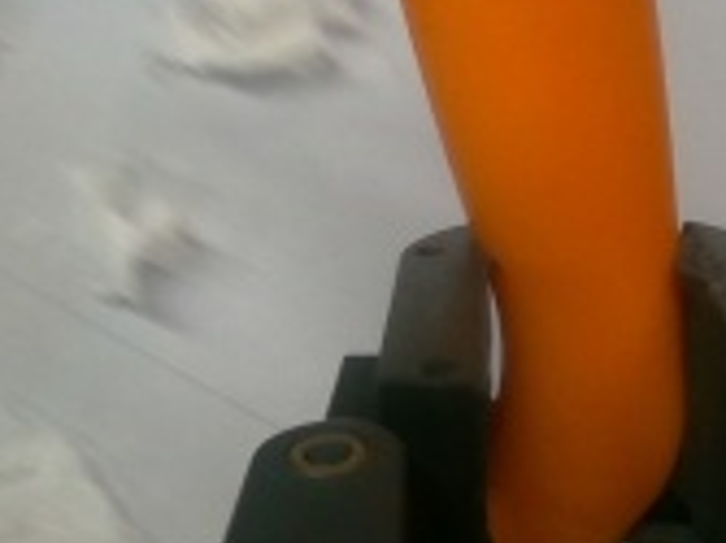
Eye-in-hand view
What's the as-the-crow-flies distance from the paper scraps located at (267,15) to point (219,523) (centimetres)?
11.8
Please report the distance between the lens and point (506,10). I need it in centimetres.
8.4
The paper scraps located at (267,15) or point (623,393): which one is nearer the camera?
point (623,393)
distance from camera to point (454,466) (centimetres)?
7.8
How far back from the lens is point (80,536) (centimetres)?
21.3
If you stretched a string from point (371,297) straight to point (271,493), how long would it be (centimetres)?
14.1
